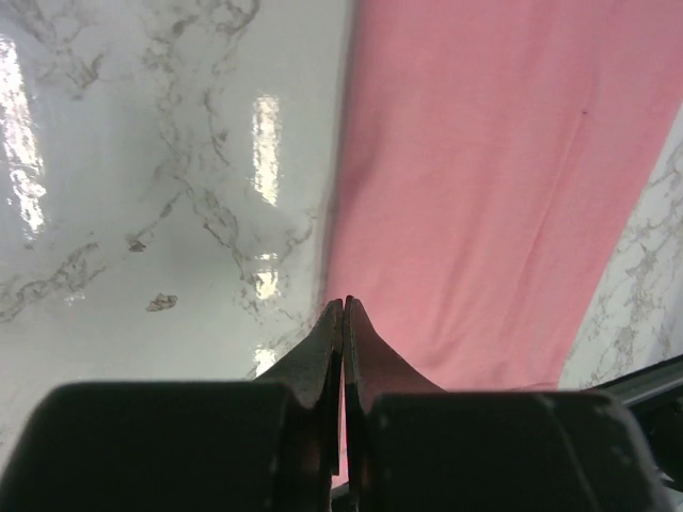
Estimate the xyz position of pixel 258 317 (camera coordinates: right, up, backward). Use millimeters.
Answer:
(-37, -25, -176)

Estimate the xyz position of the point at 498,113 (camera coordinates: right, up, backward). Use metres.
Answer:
(0.066, 0.063, -0.181)

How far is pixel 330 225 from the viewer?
17.1 centimetres

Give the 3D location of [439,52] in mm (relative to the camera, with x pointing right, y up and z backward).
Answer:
(35, 78, -158)

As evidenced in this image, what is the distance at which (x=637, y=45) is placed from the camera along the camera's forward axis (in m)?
0.20

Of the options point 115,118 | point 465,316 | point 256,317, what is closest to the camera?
point 115,118

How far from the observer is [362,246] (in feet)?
0.59

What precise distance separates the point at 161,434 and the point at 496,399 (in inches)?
1.02

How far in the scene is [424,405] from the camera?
33mm

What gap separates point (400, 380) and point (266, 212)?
0.10m

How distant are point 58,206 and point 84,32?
0.167 feet

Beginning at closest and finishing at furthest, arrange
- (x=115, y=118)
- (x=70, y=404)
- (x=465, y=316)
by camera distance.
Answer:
(x=70, y=404)
(x=115, y=118)
(x=465, y=316)

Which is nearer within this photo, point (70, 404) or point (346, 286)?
point (70, 404)

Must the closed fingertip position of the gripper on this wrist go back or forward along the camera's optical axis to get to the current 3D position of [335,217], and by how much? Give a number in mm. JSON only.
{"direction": "forward", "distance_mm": 21}

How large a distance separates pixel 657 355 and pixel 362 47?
0.40m

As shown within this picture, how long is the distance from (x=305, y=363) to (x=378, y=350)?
0.02m

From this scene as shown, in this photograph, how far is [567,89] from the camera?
0.19m

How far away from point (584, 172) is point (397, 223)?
0.12m

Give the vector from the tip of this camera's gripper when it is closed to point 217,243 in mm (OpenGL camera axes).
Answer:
(-46, 24, -5)

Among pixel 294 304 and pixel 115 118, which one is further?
pixel 294 304

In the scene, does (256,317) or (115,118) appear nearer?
(115,118)

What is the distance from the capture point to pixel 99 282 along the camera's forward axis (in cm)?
14.2

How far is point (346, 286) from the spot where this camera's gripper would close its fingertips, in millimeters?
36

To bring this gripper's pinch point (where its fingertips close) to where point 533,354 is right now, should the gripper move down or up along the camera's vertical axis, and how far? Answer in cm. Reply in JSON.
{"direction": "down", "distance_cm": 4.6}

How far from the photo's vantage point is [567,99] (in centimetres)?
19.5

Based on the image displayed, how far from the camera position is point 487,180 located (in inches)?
7.62

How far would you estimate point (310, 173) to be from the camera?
158mm
